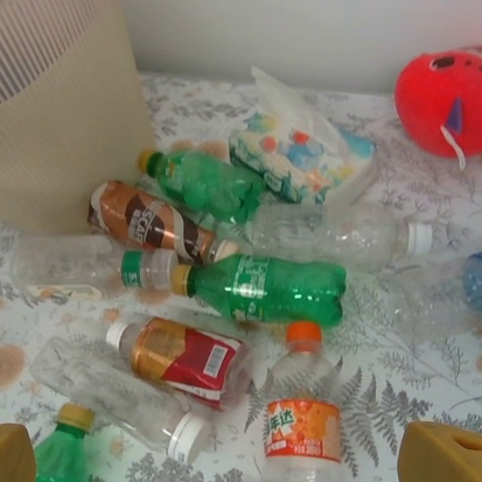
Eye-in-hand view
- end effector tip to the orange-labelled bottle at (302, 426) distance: 264mm
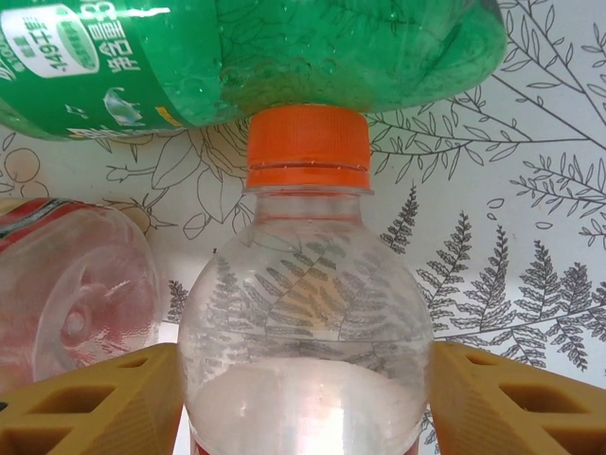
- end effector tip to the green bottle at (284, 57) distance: 70mm
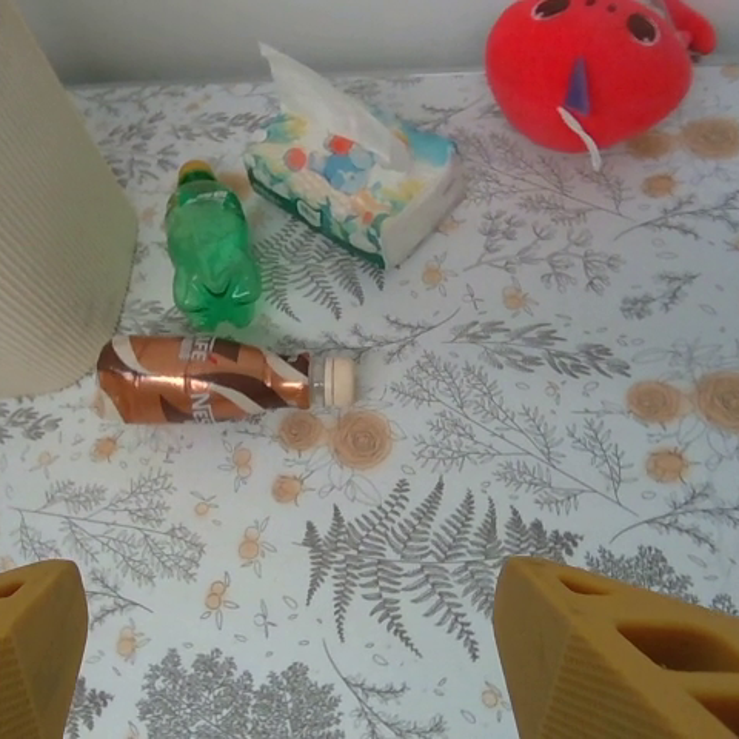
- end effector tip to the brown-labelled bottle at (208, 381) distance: 288mm
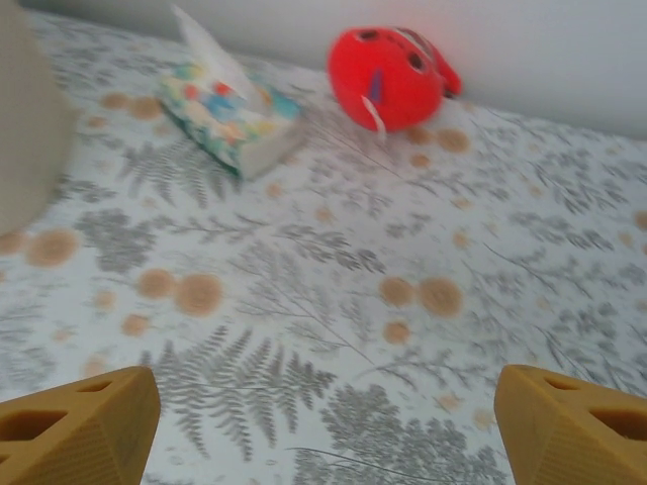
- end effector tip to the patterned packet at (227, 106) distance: 348mm
